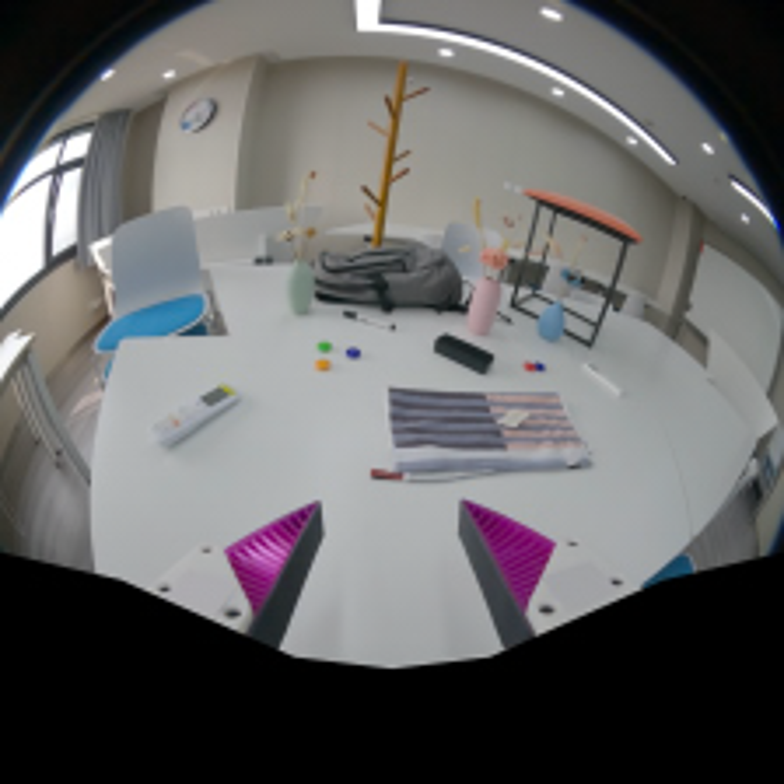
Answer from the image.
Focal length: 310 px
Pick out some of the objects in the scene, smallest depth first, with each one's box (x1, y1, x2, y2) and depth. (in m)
- white remote control: [154, 385, 238, 448]; 0.425 m
- striped cloth bag: [388, 388, 592, 472]; 0.463 m
- green vase: [287, 259, 315, 315]; 0.697 m
- pink vase: [469, 276, 500, 336]; 0.733 m
- gray backpack: [315, 242, 466, 312]; 0.816 m
- blue vase: [539, 301, 564, 343]; 0.821 m
- blue and white chair: [441, 224, 483, 280]; 1.629 m
- blue and white chair: [620, 290, 648, 318]; 2.558 m

